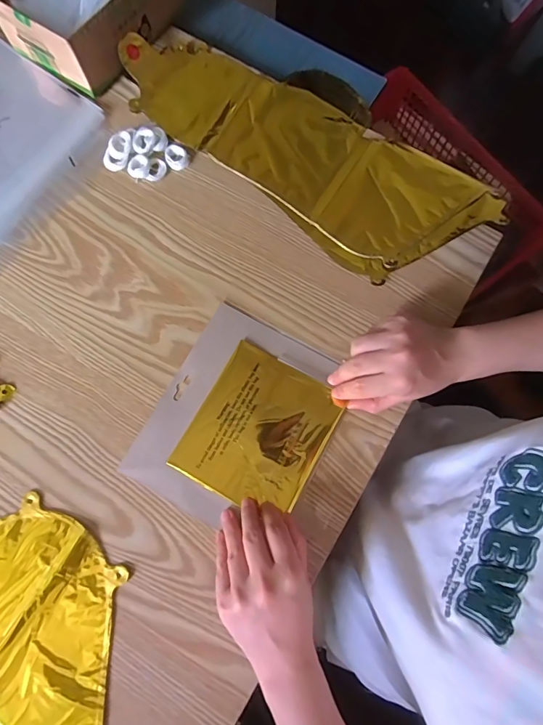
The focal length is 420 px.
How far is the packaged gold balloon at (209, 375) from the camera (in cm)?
41.1
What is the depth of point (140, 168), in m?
0.459
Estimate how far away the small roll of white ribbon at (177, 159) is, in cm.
47.0
